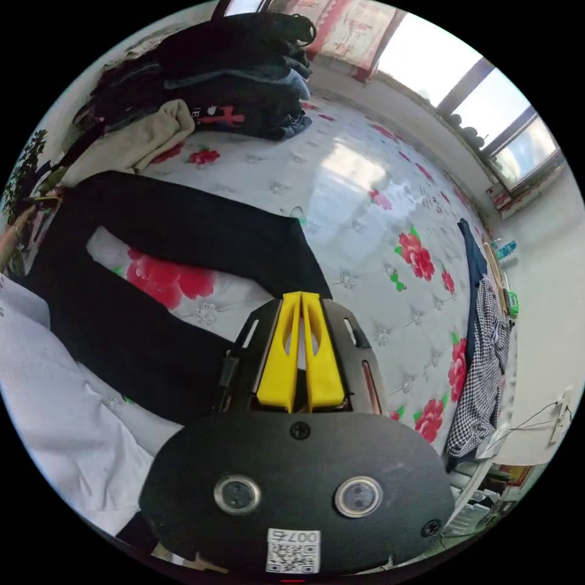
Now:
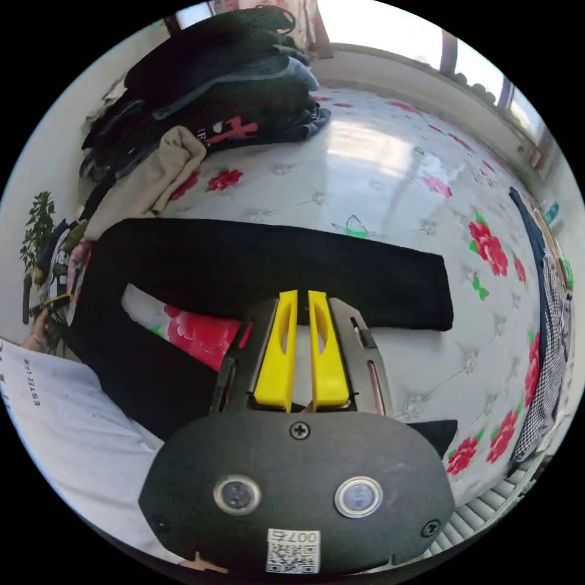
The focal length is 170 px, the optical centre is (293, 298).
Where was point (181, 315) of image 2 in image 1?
[142, 259]
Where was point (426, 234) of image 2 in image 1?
[356, 232]
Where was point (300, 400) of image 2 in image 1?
[231, 335]
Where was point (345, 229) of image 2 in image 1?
[289, 215]
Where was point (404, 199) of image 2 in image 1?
[345, 203]
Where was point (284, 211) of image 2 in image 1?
[246, 192]
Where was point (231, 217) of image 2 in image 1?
[202, 188]
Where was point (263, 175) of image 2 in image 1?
[237, 160]
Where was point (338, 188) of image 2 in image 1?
[293, 184]
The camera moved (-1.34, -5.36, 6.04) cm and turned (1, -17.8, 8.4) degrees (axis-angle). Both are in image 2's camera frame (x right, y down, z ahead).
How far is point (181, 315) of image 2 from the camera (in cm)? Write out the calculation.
In image 1: (142, 259)
Lens distortion: too large to triangulate
Estimated depth ~ 21.9 cm
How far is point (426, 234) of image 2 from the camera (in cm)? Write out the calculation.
In image 1: (356, 232)
Lens distortion: too large to triangulate
Estimated depth ~ 21.4 cm
